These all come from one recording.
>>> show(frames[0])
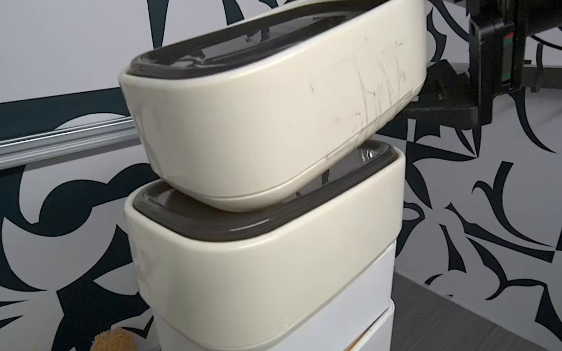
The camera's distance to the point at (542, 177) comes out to 68 centimetres.
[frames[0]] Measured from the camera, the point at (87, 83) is 55 centimetres away.
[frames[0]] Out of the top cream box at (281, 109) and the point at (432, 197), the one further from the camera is the point at (432, 197).
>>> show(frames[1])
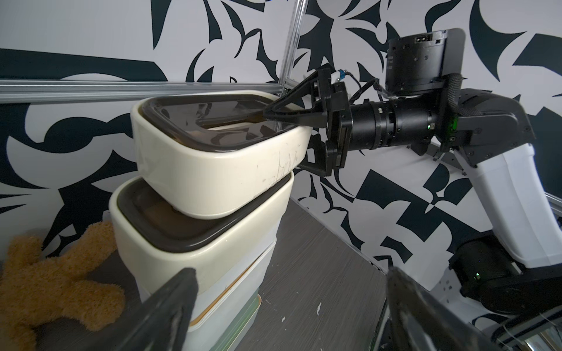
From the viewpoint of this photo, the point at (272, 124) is 22 centimetres away.
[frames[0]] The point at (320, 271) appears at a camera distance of 20 centimetres.
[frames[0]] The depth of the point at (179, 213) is 19 centimetres.
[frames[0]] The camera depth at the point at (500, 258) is 76 centimetres.
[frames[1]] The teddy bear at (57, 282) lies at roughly 40 centimetres from the camera.
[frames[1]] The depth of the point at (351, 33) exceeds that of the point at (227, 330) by 33 centimetres.
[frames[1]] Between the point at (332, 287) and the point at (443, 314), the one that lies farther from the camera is the point at (332, 287).
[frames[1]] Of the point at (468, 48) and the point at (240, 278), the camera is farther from the point at (468, 48).
